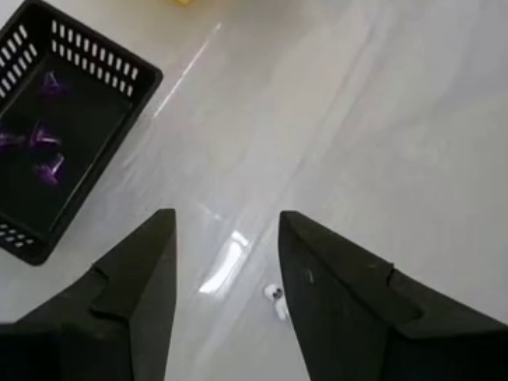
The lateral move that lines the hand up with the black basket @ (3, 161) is 0.148 m left.
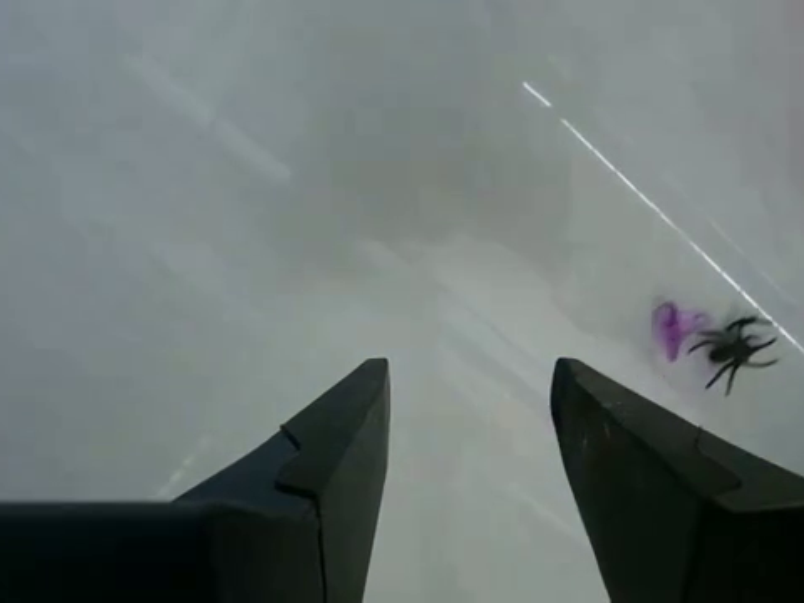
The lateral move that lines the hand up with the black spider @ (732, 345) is 0.109 m right.
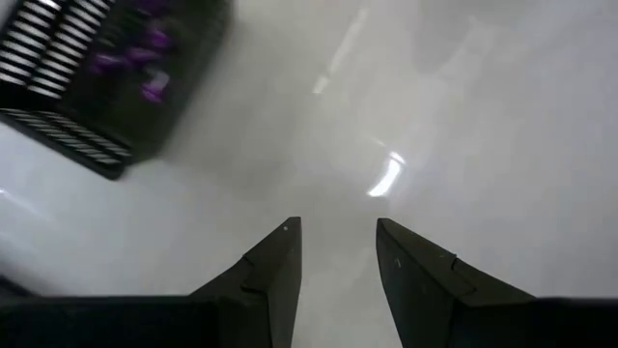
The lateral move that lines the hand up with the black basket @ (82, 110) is 0.183 m left.
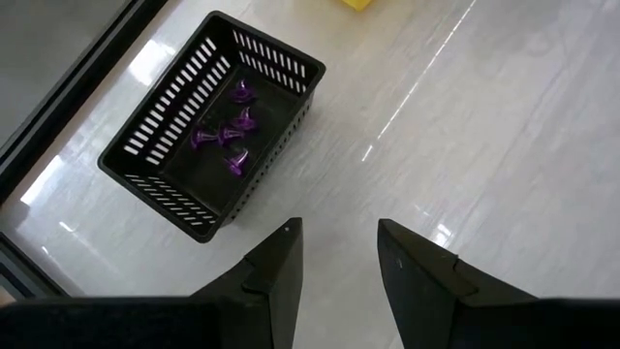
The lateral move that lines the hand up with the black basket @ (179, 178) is 0.129 m left.
